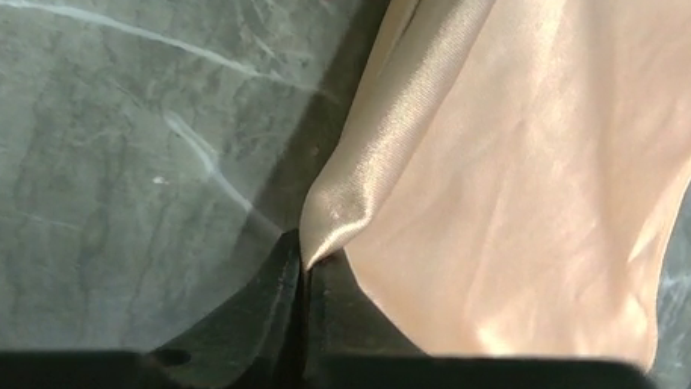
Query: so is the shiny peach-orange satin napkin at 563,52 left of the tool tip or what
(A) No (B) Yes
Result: A
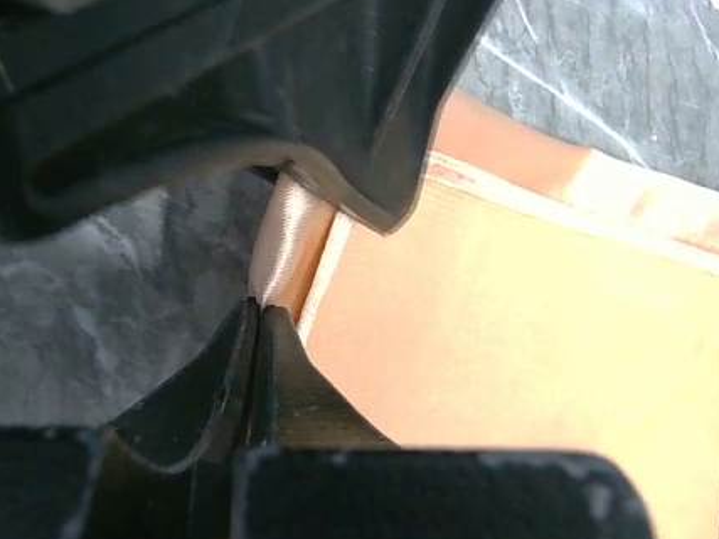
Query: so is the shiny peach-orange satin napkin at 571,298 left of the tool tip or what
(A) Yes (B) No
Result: B
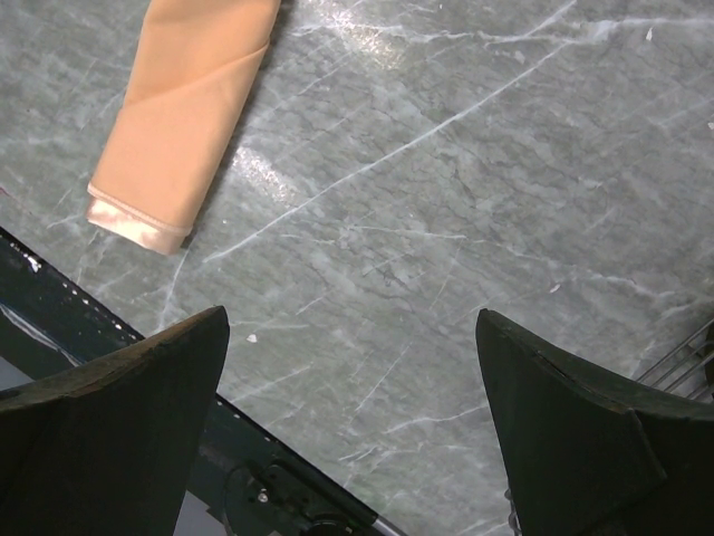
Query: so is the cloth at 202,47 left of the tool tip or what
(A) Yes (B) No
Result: A
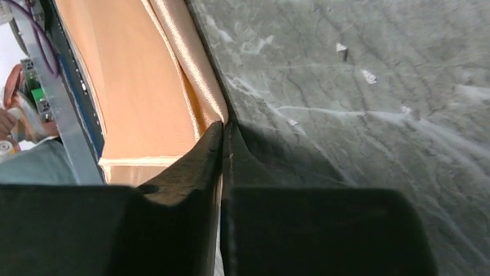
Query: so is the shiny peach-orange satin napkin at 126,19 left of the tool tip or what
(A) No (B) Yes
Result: B
